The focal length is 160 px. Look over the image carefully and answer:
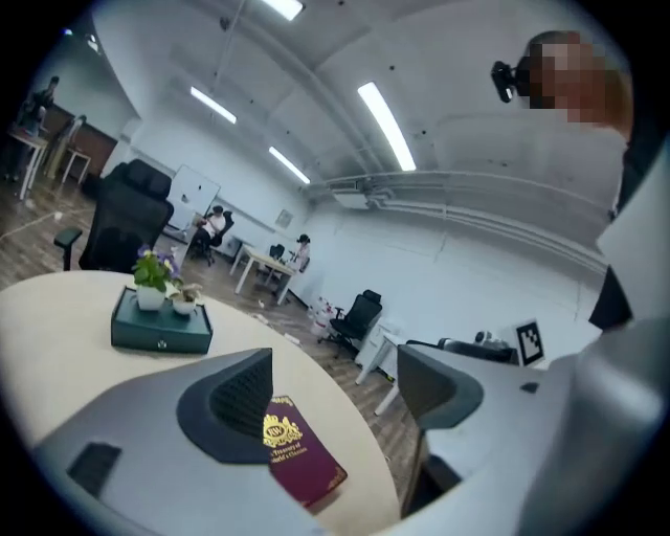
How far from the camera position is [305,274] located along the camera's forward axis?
428.5 centimetres

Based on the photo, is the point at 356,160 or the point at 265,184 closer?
the point at 356,160

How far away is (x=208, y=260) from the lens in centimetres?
289.8

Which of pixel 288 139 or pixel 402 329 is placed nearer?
pixel 402 329

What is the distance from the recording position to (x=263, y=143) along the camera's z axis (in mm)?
3238

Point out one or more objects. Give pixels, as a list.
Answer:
- maroon book (298,461)

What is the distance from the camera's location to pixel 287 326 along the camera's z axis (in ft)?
7.760

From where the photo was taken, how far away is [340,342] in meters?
2.551

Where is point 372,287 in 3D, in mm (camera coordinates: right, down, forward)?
(692, 351, 2978)

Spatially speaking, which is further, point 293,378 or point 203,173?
point 203,173

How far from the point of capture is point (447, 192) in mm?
2439

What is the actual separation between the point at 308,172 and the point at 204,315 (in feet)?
14.424

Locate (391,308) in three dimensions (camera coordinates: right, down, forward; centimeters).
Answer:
(95.0, 68.1, 260.8)

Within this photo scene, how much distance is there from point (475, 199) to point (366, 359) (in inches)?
128.35

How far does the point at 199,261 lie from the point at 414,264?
13.845 feet

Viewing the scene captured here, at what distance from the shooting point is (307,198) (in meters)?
5.084

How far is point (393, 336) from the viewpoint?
1.782 m

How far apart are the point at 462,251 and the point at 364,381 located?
2.493 m
